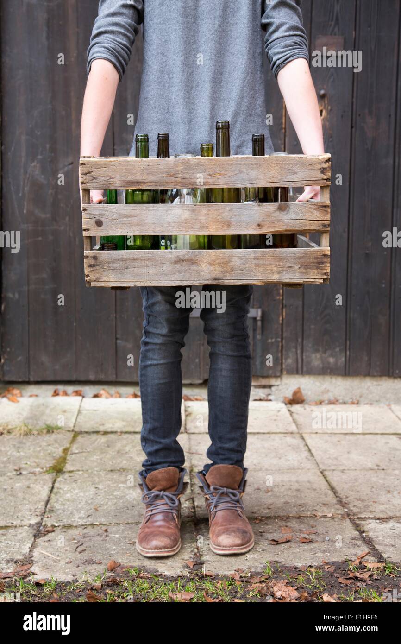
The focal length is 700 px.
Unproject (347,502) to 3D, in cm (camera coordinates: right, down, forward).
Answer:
(55, 68, 265)

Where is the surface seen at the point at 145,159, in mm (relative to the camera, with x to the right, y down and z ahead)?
(-147, -436, 1886)

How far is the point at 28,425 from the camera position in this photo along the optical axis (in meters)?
3.55

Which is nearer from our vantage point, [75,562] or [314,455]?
[75,562]

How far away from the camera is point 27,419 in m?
3.65

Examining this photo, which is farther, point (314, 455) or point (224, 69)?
point (314, 455)

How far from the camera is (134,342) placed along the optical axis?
403 centimetres

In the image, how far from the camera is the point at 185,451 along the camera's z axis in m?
3.17

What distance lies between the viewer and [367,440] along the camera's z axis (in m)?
3.40

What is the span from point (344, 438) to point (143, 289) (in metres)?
1.60

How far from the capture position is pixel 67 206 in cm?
393

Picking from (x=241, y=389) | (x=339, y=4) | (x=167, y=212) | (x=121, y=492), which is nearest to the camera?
(x=167, y=212)

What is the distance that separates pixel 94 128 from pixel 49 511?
4.53 ft

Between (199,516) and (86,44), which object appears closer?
(199,516)

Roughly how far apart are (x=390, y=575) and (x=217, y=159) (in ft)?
4.31

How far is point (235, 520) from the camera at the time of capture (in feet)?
7.41

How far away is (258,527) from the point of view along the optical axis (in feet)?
7.93

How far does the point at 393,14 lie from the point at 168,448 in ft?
9.13

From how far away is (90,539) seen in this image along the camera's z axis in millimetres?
2350

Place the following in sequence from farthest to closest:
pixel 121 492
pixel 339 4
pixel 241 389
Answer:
pixel 339 4 > pixel 121 492 > pixel 241 389

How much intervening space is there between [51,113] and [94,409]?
1639mm

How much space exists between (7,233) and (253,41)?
223cm

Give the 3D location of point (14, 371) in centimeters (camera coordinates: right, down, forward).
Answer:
(-107, 28, 406)
